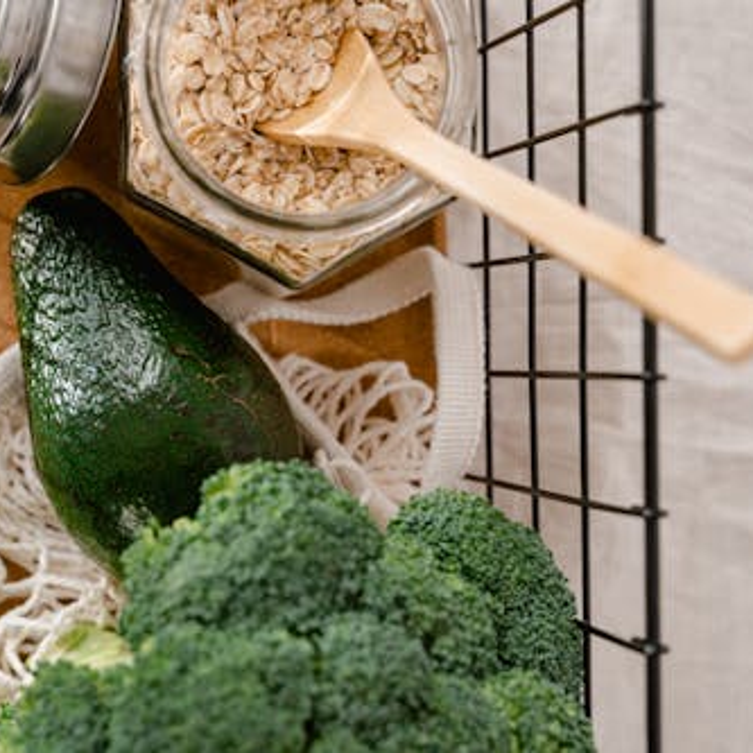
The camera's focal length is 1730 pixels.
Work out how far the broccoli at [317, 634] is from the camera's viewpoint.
Roughly 18.4 inches.
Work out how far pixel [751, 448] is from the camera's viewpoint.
Roughly 23.3 inches.
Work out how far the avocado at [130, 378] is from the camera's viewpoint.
Roughly 20.8 inches.
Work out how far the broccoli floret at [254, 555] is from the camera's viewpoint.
Roughly 18.2 inches.
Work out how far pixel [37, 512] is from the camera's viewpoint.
Roughly 22.9 inches.
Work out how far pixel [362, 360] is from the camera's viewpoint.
Roughly 23.7 inches.
